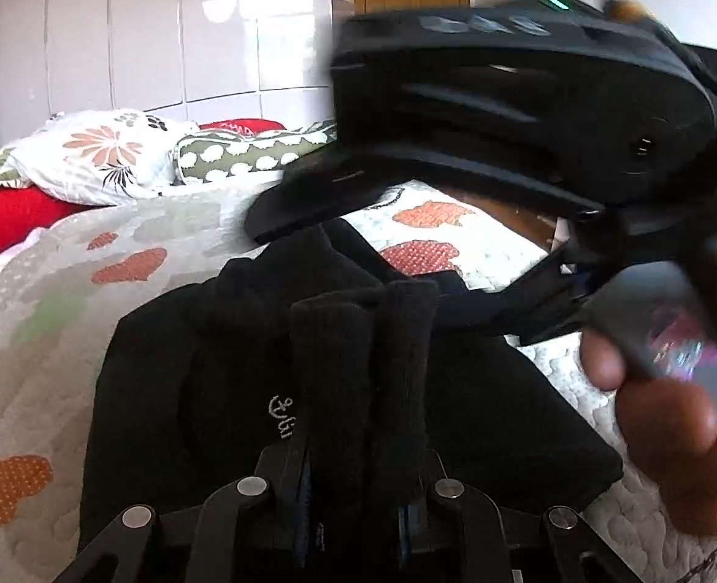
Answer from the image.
### How far away does the floral pillow at <88, 152> sit from the point where this was shot? Use centimetres. A rough figure will do.
about 57 cm

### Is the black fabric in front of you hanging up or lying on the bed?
The black fabric is lying on the bed.

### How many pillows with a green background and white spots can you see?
There is one green pillow with white spots.

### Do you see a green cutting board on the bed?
No, there isn't one.

### What's the depth to the spot at <242, 410>? Use centimetres. A rough figure will do.
about 15 cm

### What is the true 3D distance from the floral pillow at <88, 152> to the green dotted pillow at <254, 156>? Use centimetres. A rough figure will do.
about 35 cm

